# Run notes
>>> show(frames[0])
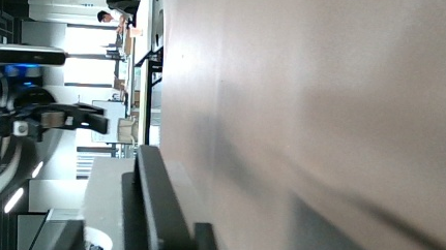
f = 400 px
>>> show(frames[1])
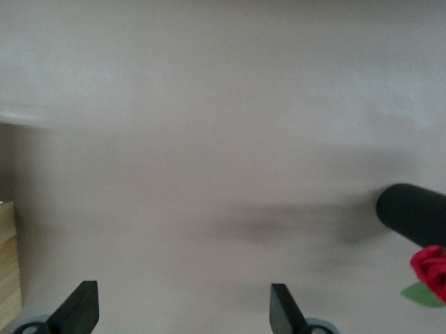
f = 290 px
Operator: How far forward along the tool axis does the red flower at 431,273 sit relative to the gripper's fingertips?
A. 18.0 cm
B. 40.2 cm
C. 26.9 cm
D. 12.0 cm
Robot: D
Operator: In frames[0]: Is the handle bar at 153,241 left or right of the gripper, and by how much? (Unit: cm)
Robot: 0.6 cm right
